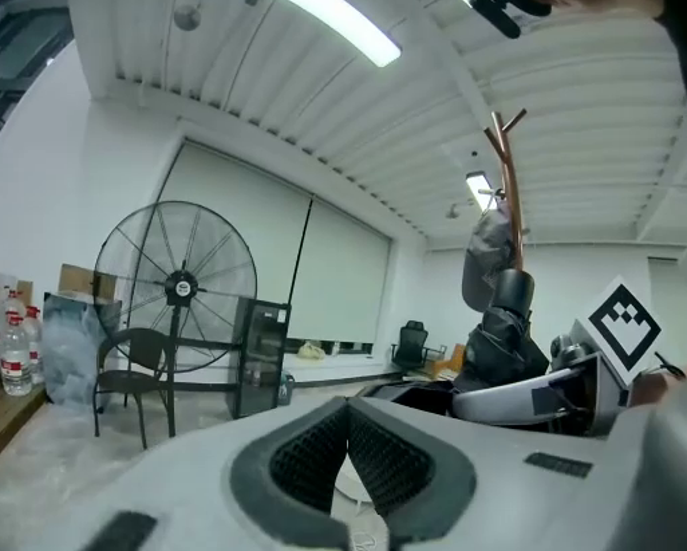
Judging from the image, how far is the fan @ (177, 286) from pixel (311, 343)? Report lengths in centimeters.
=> Approximately 221.1cm.
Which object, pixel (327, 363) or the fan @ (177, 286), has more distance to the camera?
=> The farther one is pixel (327, 363).
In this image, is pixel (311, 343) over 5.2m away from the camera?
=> nope
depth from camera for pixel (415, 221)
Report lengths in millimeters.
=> The depth is 3674mm.
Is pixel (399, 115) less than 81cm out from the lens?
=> nope
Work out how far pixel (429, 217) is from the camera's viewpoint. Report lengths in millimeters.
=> Estimated at 3395mm.
